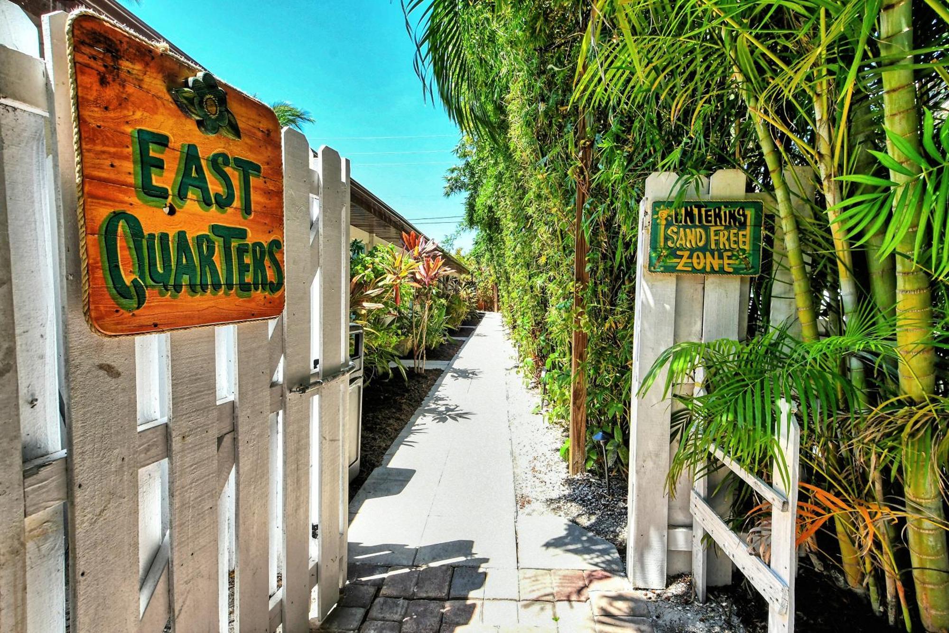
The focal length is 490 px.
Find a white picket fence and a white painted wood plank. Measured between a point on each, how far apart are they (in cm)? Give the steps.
White picket fence: pixel (653, 428), depth: about 212.0 cm
White painted wood plank: pixel (91, 410), depth: about 107.8 cm
Difference across the image: about 164.9 cm
Depth difference = 212.0 - 107.8 = 104.2 cm
Straight-line distance = sqrt(difference across the image^2 + depth difference^2) = sqrt(164.9^2 + 104.2^2) = 195.1 cm
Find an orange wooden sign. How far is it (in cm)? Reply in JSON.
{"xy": [172, 188], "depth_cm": 119.1}
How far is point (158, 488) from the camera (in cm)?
132.5
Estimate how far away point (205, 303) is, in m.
1.284
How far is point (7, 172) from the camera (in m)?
0.982
